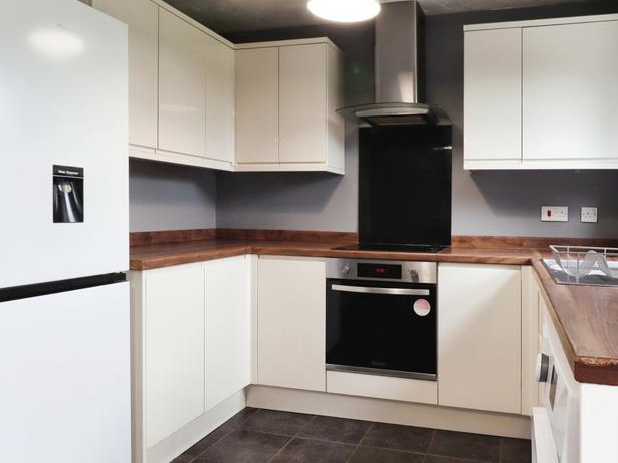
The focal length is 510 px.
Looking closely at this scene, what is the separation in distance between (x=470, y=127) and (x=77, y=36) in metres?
1.88

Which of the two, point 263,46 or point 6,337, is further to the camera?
point 263,46

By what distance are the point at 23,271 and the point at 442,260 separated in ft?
5.61

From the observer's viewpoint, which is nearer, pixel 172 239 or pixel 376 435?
pixel 376 435

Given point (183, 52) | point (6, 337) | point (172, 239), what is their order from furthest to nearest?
point (172, 239) → point (183, 52) → point (6, 337)

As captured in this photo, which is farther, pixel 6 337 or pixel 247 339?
pixel 247 339

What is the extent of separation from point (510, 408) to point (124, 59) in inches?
89.0

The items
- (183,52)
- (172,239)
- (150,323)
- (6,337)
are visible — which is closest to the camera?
(6,337)

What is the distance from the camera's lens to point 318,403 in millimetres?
2824

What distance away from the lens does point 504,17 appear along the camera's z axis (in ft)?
9.46

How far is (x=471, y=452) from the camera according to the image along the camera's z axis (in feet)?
7.56

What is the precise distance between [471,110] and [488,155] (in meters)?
0.26

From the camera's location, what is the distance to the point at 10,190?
62.7 inches

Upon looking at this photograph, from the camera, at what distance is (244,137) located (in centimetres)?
320

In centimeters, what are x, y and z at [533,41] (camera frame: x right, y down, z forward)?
(119, -101, 252)

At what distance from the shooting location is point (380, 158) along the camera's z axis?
3.20 metres

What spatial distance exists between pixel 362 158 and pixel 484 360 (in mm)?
1478

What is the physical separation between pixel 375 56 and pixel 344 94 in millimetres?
453

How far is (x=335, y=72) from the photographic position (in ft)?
10.2

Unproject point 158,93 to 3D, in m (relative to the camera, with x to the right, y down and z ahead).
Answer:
(-0.71, -0.67, 2.52)

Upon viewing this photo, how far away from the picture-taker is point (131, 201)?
289cm

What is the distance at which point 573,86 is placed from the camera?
245cm

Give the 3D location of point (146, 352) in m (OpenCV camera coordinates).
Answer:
(-0.63, 0.47, 2.13)
